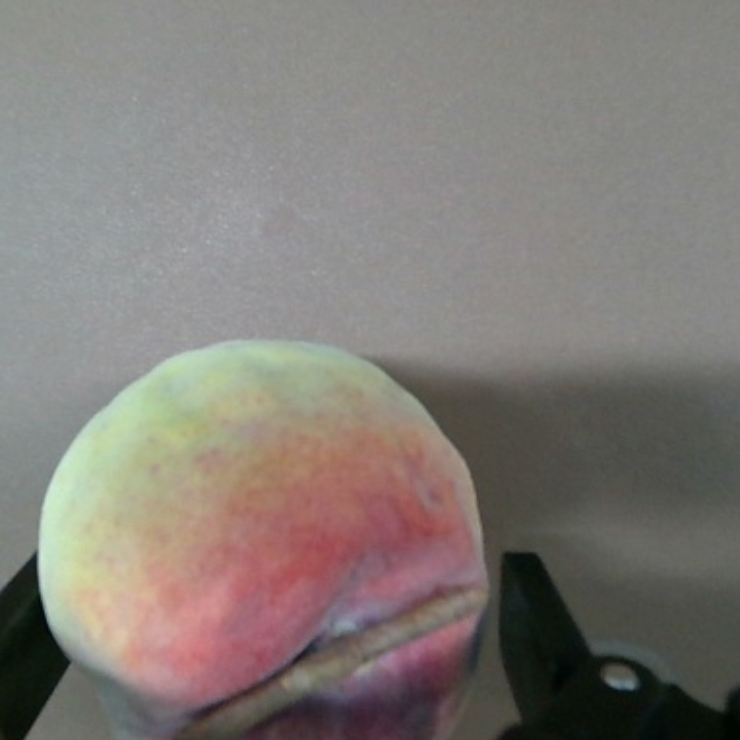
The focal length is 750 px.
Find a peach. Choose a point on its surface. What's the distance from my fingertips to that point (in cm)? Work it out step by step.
Where the fingertips would meet: pixel (296, 572), depth ≈ 16.4 cm
Peach: pixel (266, 576), depth ≈ 10.7 cm
Forward = object depth − fingertip depth = 10.7 − 16.4 = -5.7 cm
Right of the fingertips ≈ -0.1 cm
Down from the fingertips ≈ -2.0 cm
Straight-line distance = √(forward² + right² + down²) = √((-5.7)² + (-0.1)² + (-2.0)²) = 6.0 cm
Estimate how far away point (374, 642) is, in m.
0.11
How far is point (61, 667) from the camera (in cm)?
14.1
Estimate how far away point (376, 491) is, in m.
0.12
